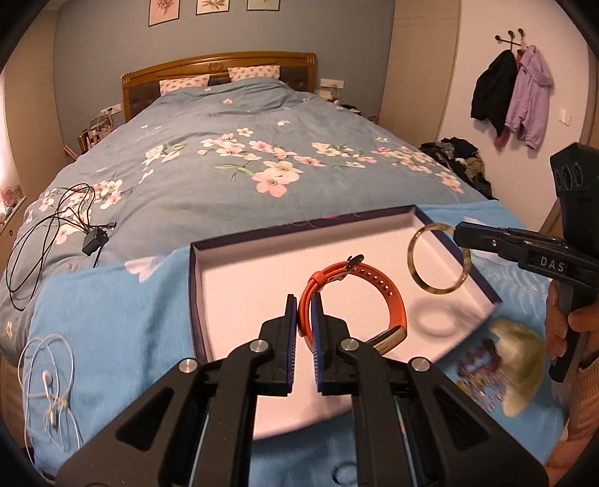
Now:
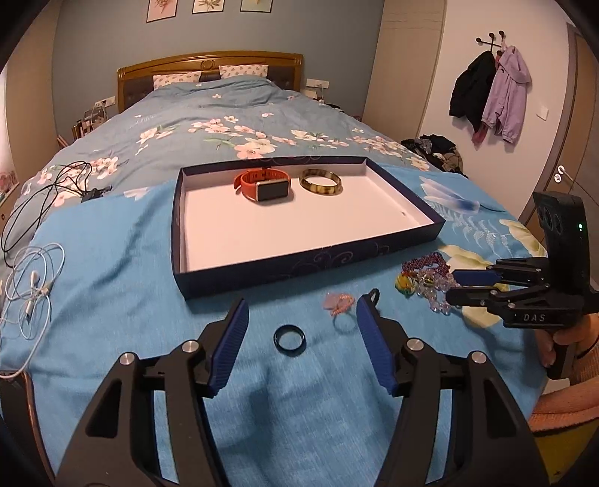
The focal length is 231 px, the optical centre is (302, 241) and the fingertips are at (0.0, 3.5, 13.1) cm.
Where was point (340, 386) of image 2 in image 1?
out of view
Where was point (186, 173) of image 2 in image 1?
[199, 248]
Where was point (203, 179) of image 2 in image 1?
[220, 253]
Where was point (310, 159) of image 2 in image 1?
[354, 216]
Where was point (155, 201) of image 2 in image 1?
[166, 288]
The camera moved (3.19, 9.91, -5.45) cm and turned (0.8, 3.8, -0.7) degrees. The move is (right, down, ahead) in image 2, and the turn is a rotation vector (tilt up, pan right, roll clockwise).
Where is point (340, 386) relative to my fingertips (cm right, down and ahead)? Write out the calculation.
In image 1: out of view, so can't triangulate
Depth by eye ≈ 13.0 cm
Right of the camera ≈ 2.6 cm
Down from the camera ≈ 9.6 cm
From the fingertips = (right, down, depth) - fingertips = (2.6, 9.6, 13.0) - (0.0, 3.5, 13.1) = (2.6, 6.1, -0.1) cm
Would closing now pinch that exact spot? no
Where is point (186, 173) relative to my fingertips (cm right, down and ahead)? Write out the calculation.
In image 1: (199, 248)
Lens distortion: too large to triangulate
Depth by eye ≈ 27.1 cm
Right of the camera ≈ -15.4 cm
Down from the camera ≈ -9.1 cm
From the fingertips = (right, down, depth) - fingertips = (-15.4, -9.1, 27.1) - (0.0, 3.5, 13.1) = (-15.4, -12.6, 14.0) cm
Would closing now pinch that exact spot? no
